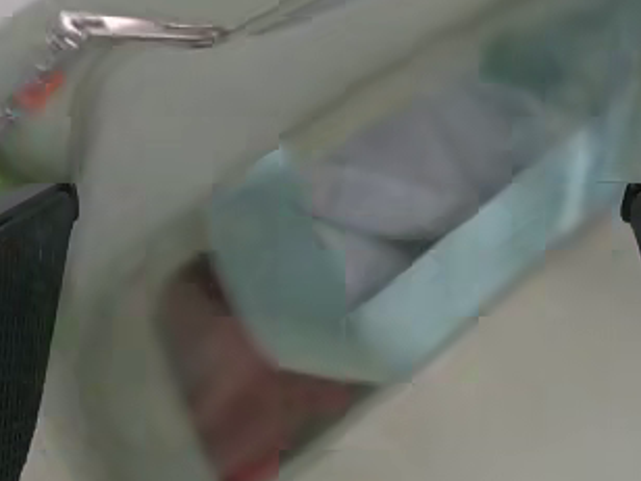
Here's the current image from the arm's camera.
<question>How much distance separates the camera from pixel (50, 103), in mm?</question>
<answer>The depth is 184 mm.</answer>
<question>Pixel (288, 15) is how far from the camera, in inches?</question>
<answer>Pixel (288, 15) sits about 7.6 in away.</answer>
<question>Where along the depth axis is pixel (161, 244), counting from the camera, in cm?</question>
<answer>16.1 cm.</answer>
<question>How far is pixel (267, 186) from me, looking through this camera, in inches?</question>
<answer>Roughly 6.7 in.</answer>
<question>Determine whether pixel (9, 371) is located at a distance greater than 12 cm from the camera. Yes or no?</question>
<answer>No</answer>
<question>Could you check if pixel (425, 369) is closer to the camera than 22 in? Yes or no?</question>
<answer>Yes</answer>
